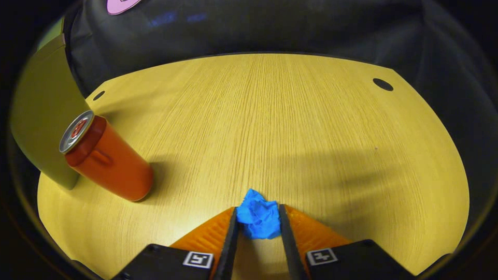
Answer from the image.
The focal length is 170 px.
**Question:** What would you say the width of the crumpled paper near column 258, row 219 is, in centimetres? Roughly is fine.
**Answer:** 4 centimetres

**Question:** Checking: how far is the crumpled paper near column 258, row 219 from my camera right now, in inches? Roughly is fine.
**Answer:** 5 inches

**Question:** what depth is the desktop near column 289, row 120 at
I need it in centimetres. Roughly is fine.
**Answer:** 24 centimetres

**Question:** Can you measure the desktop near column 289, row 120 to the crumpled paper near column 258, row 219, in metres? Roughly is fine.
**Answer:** 0.16 metres

